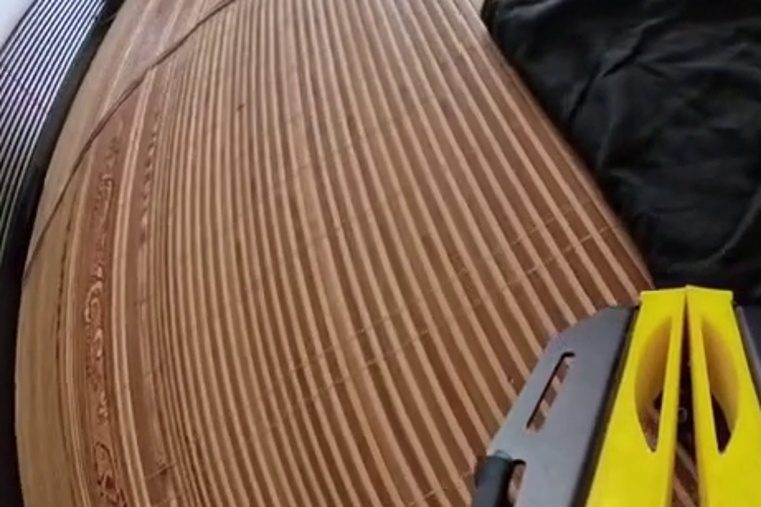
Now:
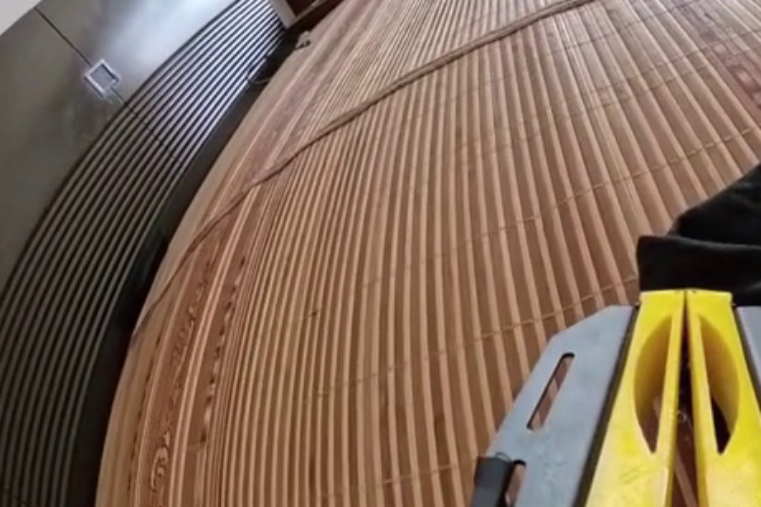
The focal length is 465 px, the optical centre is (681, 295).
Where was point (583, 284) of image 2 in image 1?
[445, 34]
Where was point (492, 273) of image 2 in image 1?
[384, 42]
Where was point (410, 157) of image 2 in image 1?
[305, 3]
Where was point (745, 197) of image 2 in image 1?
out of view
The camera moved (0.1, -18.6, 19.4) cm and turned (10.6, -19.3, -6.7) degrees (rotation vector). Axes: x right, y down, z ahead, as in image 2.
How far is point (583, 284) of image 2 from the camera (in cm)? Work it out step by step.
Same point in image 1: (445, 34)
Lens distortion: too large to triangulate
Depth ≈ 28.0 cm
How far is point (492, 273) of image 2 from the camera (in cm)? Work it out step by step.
Same point in image 1: (384, 42)
Lens distortion: too large to triangulate
Depth ≈ 30.1 cm
